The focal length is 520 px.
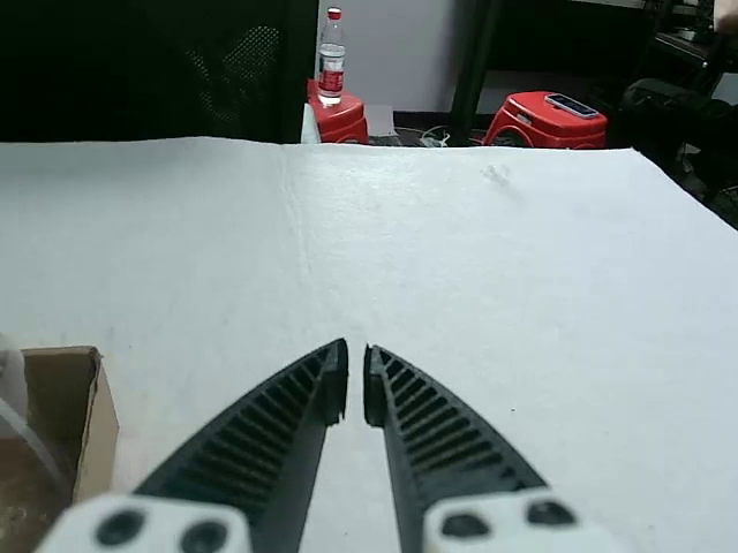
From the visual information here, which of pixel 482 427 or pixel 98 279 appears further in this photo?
pixel 98 279

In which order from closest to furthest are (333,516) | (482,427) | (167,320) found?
(482,427), (333,516), (167,320)

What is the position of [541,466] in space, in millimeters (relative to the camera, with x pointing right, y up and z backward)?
(74, -86, -238)

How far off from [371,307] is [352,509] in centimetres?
12.1

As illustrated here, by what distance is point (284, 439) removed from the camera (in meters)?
0.100

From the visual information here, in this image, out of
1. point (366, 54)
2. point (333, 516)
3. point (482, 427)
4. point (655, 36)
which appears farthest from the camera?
point (366, 54)

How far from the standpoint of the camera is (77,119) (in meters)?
0.482

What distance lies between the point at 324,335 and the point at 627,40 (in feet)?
6.664

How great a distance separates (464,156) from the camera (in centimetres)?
47.4

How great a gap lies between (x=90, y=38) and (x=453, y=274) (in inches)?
14.08

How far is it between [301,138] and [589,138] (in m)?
1.038

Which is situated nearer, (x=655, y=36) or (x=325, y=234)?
(x=325, y=234)

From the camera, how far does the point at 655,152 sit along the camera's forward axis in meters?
1.439

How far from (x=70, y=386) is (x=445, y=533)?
6.86 inches

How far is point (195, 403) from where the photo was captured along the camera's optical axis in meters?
0.239

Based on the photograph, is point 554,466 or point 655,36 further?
point 655,36

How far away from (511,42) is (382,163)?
1.603 meters

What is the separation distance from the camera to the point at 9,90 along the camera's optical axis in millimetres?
446

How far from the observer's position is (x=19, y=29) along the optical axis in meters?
0.408

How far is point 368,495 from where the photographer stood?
0.709 feet

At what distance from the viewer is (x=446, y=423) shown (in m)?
0.103

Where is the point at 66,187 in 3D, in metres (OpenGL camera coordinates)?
(-0.214, 0.062, -0.358)

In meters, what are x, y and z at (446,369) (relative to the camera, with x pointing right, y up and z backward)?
(0.036, -0.049, -0.275)
